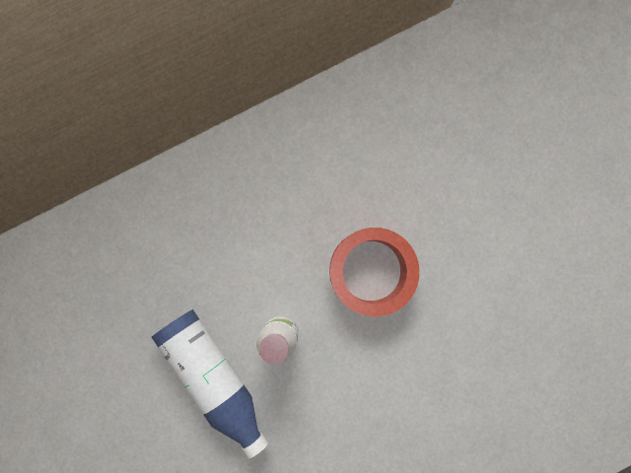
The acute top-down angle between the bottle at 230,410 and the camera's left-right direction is 55°.
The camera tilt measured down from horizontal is 88°.
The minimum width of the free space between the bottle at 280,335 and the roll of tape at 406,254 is 6 cm.
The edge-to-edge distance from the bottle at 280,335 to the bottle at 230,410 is 5 cm.
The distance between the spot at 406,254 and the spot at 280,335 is 18 cm.
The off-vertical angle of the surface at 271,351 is 90°.
